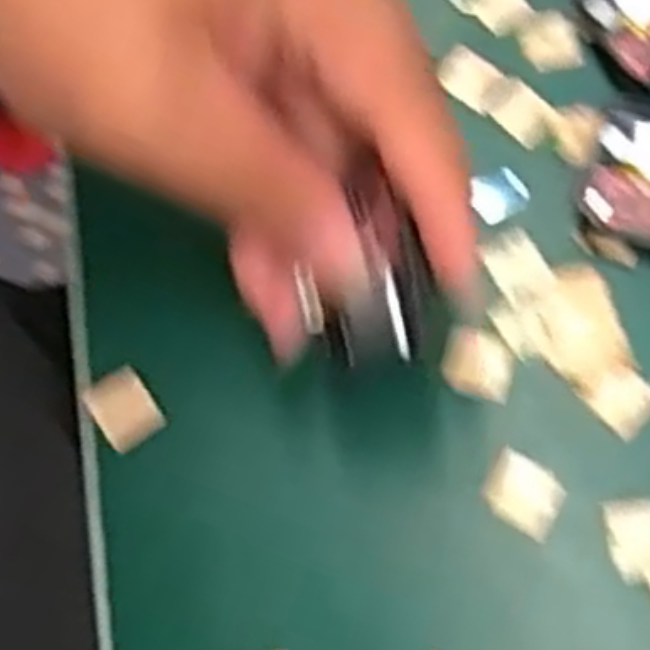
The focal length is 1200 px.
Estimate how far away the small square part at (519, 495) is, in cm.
32.5
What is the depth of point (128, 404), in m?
0.332
